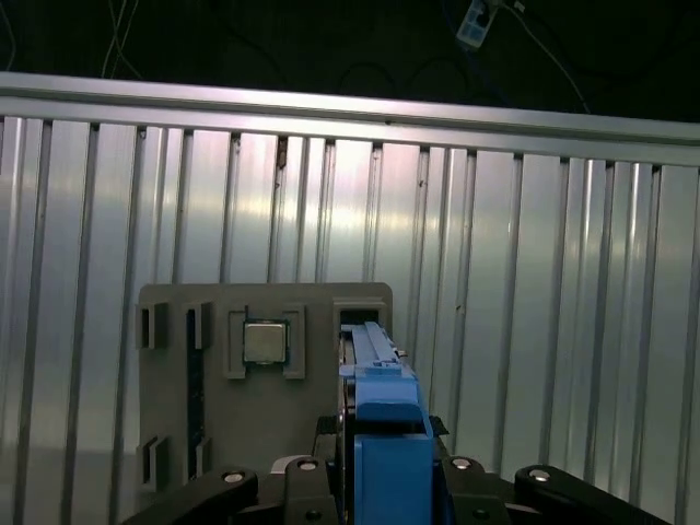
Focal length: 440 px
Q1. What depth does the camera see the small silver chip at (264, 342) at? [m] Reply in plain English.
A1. The distance from the camera to the small silver chip at (264, 342) is 0.341 m.

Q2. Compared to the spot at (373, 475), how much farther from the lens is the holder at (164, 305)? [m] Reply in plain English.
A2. The distance from the camera to the holder at (164, 305) minus the distance to the spot at (373, 475) comes out to 0.228 m.

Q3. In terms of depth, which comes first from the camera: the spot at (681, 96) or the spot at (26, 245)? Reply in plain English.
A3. Out of the spot at (681, 96) and the spot at (26, 245), closest to the camera is the spot at (26, 245).

